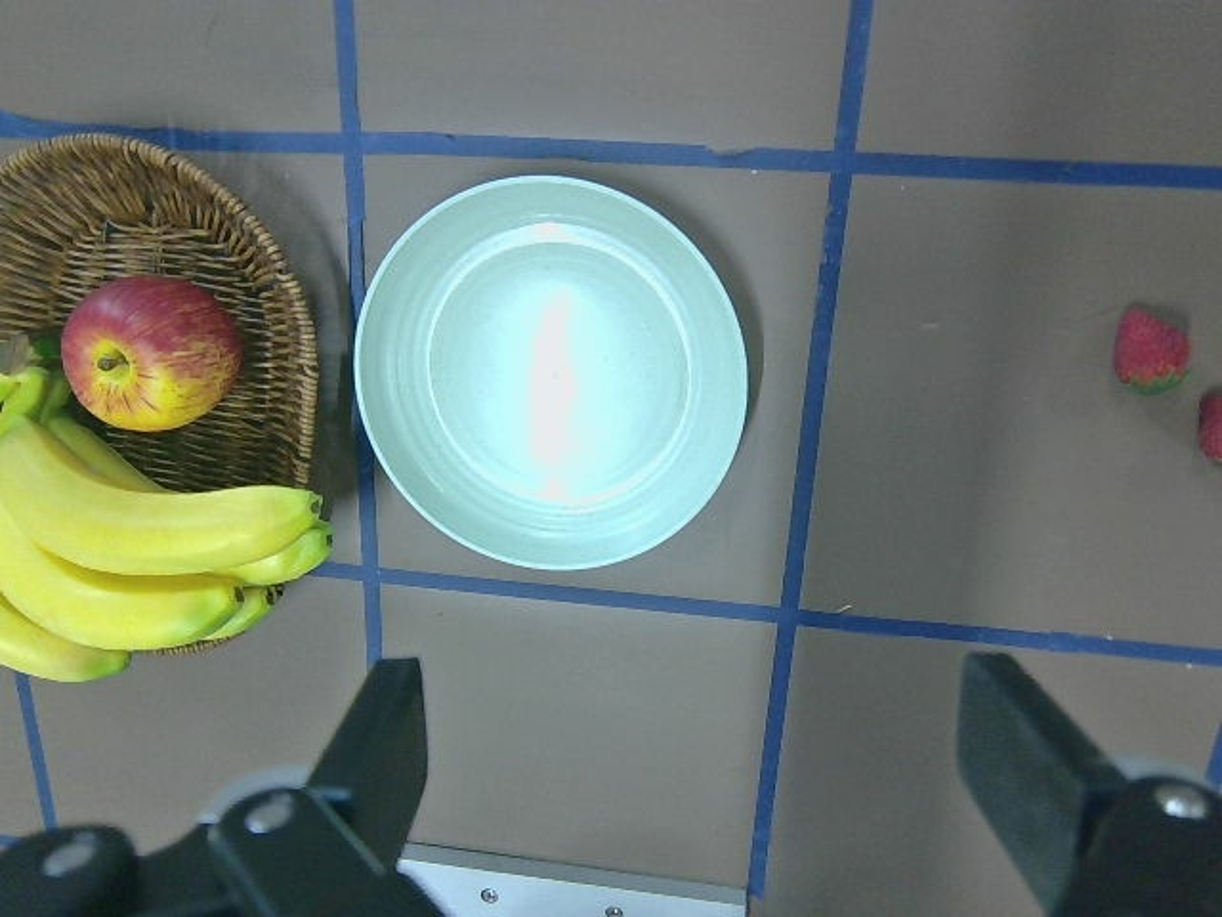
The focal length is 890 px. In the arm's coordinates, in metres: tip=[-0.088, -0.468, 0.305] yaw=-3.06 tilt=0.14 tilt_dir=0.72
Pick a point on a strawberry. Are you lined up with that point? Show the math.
Strawberry: pixel (1152, 352)
Going straight down, the gripper lands at: (729, 366)
Error right in the image ≈ 0.188 m
Error up in the image ≈ 0.008 m
Image right, in the arm's axes = (cos(yaw), sin(yaw)) = (cos(-3.06), sin(-3.06)) = (-0.997, -0.082)
Image up, in the arm's axes = (-sin(yaw), cos(yaw)) = (0.082, -0.997)
Move = error right × image right + error up × image up = 0.188 × (-0.997, -0.082) + 0.008 × (0.082, -0.997) = (-0.187, -0.023) m
Target = tip + move = (-0.088, -0.468) + (-0.187, -0.023) = (-0.275, -0.491) m
Length of the move = √((-0.187)² + (-0.023)²) = 0.188 m
Lined up (within 0.02 m)? 0.188 ≥ 0.02, so no
